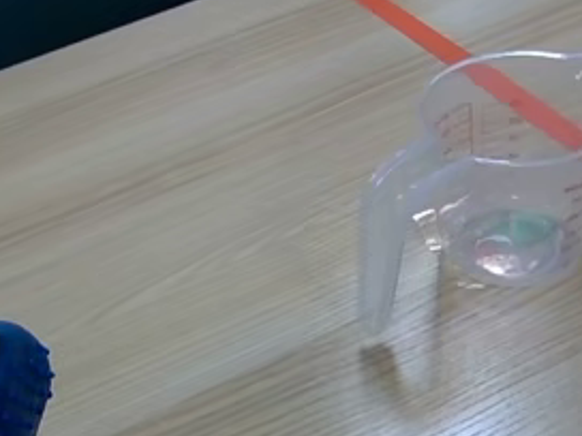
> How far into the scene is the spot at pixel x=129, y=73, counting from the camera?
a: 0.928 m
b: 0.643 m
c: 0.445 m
b
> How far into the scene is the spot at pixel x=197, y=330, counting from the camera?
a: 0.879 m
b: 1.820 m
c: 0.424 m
c
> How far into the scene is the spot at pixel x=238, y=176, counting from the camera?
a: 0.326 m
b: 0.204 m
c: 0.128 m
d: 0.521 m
d
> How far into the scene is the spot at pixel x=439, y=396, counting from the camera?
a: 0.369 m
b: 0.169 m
a
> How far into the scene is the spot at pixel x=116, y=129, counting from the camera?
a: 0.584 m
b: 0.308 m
a
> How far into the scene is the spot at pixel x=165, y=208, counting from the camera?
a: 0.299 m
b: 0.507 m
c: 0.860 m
b
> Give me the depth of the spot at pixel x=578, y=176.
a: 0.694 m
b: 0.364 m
b
